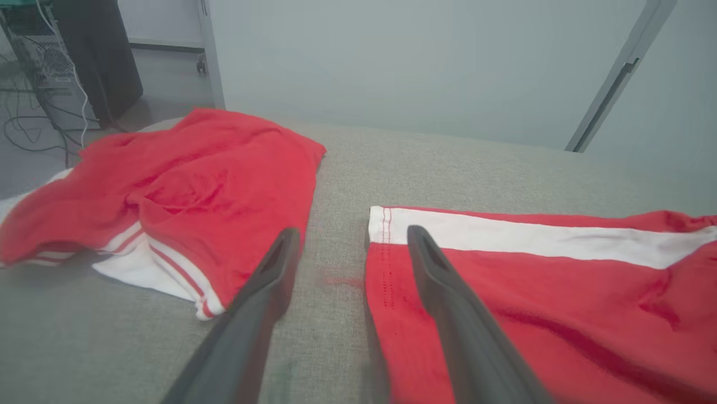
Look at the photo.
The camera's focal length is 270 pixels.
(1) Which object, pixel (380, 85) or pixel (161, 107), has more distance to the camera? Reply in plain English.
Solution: It would be pixel (161, 107).
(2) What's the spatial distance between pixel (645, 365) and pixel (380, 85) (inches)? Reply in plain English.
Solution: Approximately 27.0 inches.
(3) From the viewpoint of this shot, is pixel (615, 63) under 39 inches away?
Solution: Yes
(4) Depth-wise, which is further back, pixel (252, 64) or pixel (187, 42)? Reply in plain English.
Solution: Pixel (187, 42), it's more distant.
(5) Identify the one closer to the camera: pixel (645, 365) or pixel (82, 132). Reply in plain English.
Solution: Pixel (645, 365).
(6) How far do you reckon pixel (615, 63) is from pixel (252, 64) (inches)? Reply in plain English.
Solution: That's roughly 34.6 inches.
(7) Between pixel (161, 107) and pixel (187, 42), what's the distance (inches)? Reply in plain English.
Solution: Estimated: 51.2 inches.
